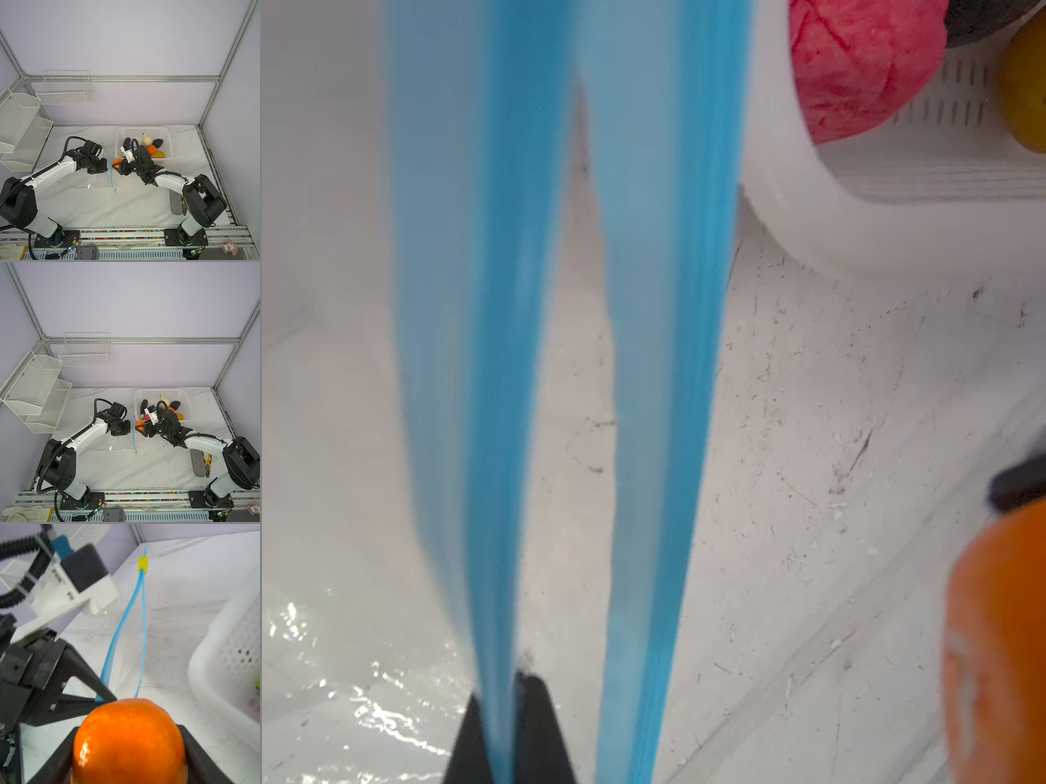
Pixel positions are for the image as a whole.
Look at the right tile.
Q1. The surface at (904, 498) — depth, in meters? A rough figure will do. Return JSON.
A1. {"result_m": 0.33}

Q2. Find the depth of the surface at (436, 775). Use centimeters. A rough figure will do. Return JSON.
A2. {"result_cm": 20}

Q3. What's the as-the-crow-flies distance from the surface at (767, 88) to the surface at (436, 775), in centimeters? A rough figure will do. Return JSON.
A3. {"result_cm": 22}

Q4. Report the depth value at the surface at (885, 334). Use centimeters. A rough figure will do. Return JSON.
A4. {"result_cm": 30}

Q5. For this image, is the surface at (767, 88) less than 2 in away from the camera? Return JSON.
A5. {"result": false}

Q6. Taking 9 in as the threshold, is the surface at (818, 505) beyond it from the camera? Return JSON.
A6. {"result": true}

